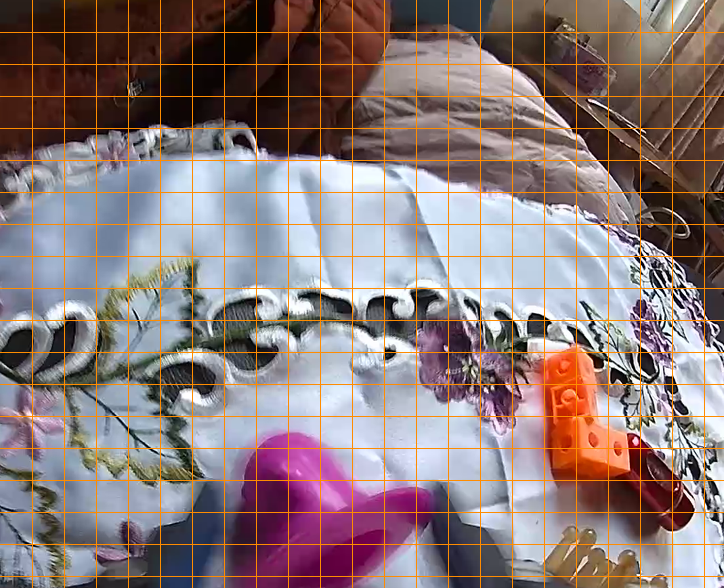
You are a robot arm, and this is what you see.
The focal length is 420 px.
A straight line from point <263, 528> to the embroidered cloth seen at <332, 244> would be 13.8 centimeters long.
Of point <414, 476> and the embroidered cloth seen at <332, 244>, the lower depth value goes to point <414, 476>.
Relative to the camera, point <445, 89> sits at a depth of 43.2 centimeters.
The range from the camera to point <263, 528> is 9.2 centimeters.
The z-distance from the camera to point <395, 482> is 13.5 centimeters.
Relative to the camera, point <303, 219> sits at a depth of 20.7 centimeters.
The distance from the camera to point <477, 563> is 7.1 centimeters.
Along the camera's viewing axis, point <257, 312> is 16.1 centimeters out.
